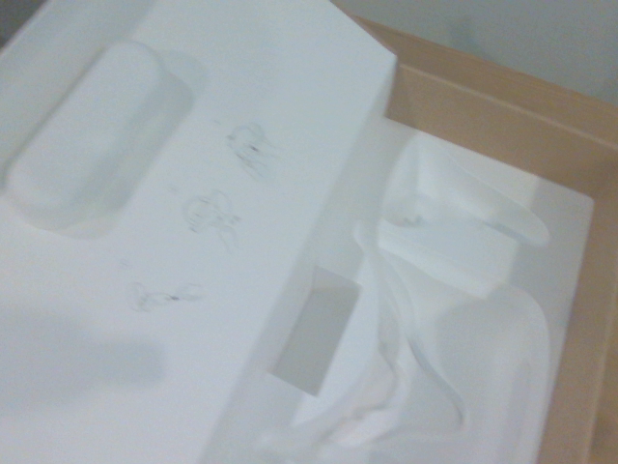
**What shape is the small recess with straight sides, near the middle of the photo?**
Rectangular

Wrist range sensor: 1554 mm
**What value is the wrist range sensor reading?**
1554 mm

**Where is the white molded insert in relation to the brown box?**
The white molded insert is inside the brown box.

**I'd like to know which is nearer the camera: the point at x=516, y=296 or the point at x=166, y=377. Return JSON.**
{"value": "point at x=166, y=377"}

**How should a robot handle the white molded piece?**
Grip it gently by an edge so that it doesn't bend or dent.

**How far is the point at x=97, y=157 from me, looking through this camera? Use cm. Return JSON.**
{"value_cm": 29.4}

